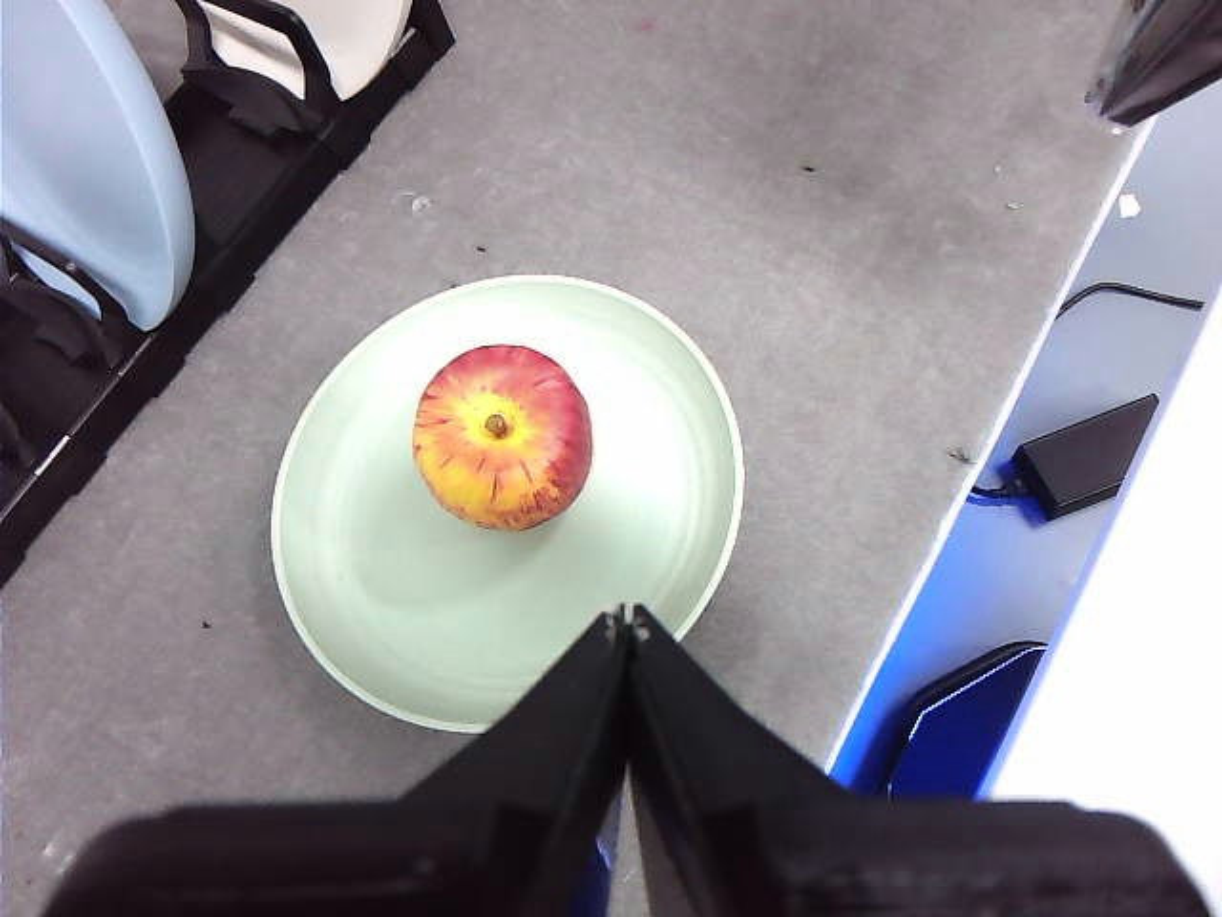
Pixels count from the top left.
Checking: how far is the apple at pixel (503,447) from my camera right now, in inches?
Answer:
13.1 in
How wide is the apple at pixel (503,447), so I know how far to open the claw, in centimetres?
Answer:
7.0 cm
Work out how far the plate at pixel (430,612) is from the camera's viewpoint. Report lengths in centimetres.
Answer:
36.4 cm
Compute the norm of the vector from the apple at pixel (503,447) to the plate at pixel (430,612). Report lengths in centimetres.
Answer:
8.3 cm
